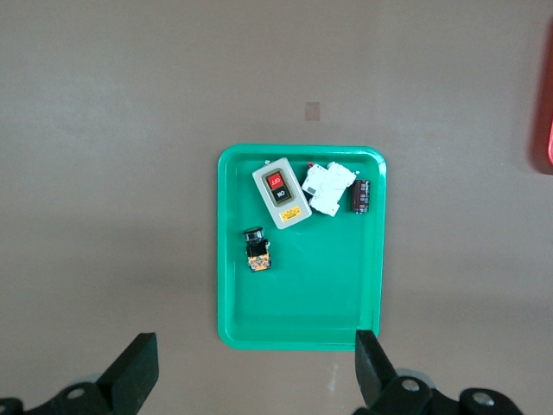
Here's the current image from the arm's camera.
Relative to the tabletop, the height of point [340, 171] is 1.4 inches.
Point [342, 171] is 1.4 inches above the tabletop.
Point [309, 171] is 1.4 inches above the tabletop.
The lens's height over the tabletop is 21.7 inches.
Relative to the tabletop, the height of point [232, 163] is 0.6 inches.
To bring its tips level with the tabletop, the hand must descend 15.5 inches.
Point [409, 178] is 0.0 inches above the tabletop.
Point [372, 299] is 1.0 inches above the tabletop.
